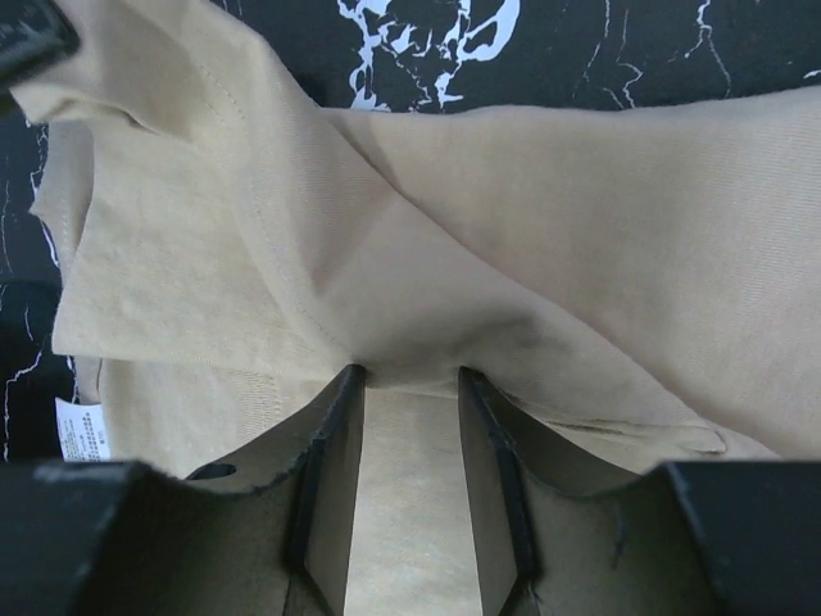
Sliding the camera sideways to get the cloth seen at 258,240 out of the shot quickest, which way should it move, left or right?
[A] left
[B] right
[B]
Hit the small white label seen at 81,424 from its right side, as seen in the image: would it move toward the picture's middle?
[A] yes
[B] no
[B]
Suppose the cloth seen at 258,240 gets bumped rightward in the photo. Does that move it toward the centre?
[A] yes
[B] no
[A]
